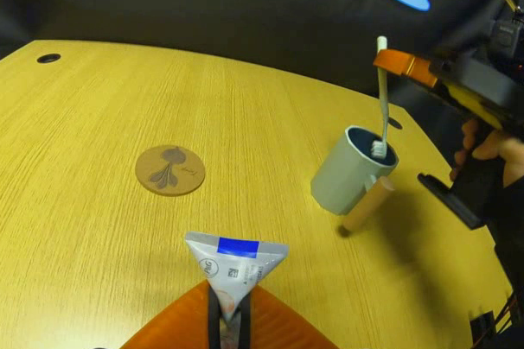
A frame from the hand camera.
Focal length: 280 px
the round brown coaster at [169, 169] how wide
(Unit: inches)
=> approx. 3.1 inches
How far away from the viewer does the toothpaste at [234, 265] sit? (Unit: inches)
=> approx. 5.0 inches
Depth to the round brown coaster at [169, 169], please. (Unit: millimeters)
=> approx. 302 millimeters
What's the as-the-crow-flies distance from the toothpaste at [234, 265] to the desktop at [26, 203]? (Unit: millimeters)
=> approx. 234 millimeters
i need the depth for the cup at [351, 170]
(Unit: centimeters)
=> approx. 27.4 centimeters
